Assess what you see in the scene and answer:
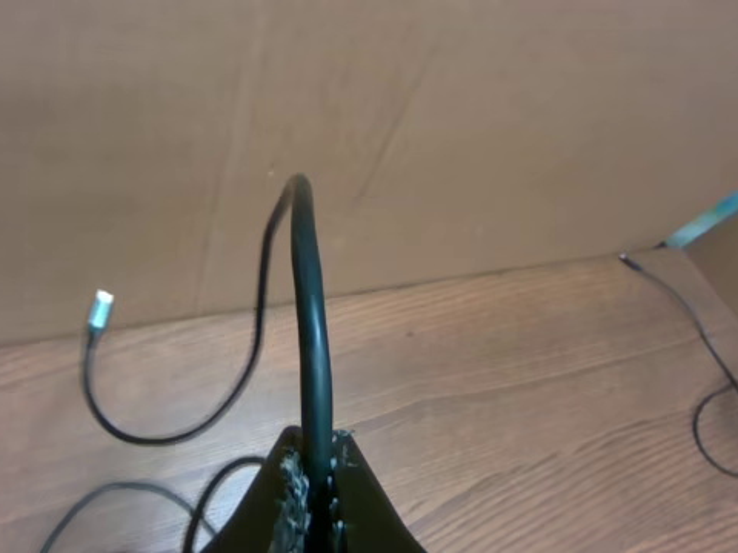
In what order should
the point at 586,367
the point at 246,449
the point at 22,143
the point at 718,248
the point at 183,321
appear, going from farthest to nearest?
the point at 718,248
the point at 586,367
the point at 183,321
the point at 246,449
the point at 22,143

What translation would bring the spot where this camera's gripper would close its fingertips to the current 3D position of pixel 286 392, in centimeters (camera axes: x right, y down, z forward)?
(-8.3, 9.5, 45.4)

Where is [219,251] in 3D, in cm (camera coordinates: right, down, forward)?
(-14.6, -2.5, 47.4)

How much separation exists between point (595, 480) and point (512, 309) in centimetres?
23.8

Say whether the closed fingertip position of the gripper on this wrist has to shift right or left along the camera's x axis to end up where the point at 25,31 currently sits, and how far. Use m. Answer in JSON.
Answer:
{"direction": "left", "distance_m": 0.175}

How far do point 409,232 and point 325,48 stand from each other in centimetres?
27.8

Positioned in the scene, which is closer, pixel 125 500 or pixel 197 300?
pixel 125 500

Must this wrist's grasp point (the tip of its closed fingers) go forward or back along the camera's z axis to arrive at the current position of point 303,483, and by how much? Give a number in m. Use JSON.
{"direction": "back", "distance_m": 0.017}

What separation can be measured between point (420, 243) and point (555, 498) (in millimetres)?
334

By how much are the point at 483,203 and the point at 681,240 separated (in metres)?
0.585

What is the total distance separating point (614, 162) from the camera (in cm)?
61.0

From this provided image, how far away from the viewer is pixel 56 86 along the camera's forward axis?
11.08 inches

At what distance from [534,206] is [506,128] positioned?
0.179m

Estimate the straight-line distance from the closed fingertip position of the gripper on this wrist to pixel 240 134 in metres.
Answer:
0.317

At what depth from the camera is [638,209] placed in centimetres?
76.0

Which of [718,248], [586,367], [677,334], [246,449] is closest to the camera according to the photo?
[246,449]

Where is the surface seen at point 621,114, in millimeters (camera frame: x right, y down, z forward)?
(256, -165, 530)

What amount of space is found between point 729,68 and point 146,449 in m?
0.687

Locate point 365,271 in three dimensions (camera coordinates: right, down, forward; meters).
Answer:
(-0.006, -0.007, 0.615)

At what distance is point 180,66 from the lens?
0.302 meters

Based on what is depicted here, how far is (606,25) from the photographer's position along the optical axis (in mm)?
414

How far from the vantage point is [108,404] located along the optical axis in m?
0.475

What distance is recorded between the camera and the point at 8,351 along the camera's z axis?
467 millimetres

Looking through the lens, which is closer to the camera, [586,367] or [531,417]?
[531,417]

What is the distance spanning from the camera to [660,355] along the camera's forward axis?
79.0cm

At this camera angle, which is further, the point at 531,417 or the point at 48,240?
the point at 531,417

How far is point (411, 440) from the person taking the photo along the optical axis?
0.569m
